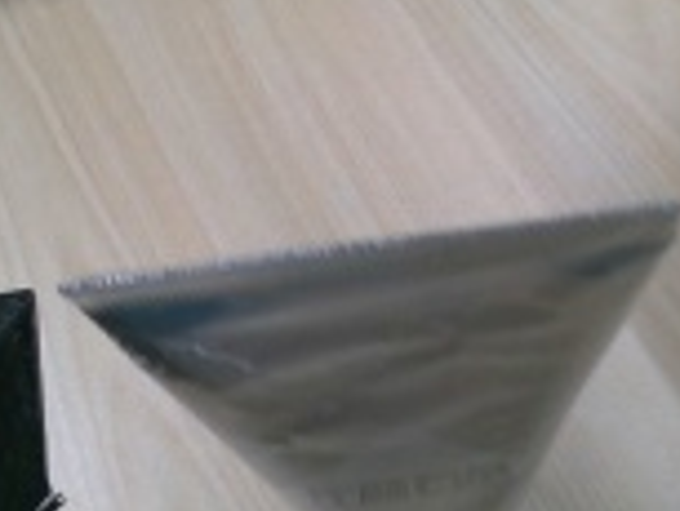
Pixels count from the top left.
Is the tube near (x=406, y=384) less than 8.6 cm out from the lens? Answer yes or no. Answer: no
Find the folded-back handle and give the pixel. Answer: I don't see the folded-back handle anywhere in the frame.
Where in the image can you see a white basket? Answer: I can't answer that: there isn't a white basket in the photo.
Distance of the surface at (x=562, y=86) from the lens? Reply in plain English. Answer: Relative to the camera, the surface at (x=562, y=86) sits at a depth of 26.9 cm.
